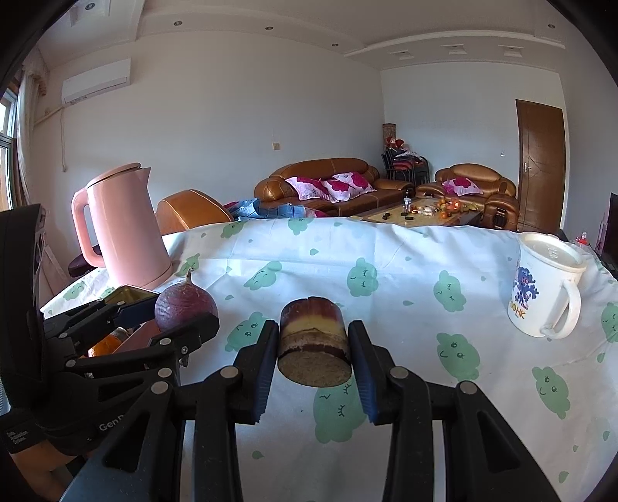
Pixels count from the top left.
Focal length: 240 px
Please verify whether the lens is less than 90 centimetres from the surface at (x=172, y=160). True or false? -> false
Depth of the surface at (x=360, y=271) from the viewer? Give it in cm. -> roughly 33.3 centimetres
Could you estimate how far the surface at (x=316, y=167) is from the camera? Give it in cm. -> roughly 288.7 centimetres
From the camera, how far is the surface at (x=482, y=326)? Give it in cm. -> roughly 20.8 centimetres
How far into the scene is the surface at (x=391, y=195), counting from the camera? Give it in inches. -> roughly 112.0 inches
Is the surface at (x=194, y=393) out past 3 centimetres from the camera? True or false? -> true
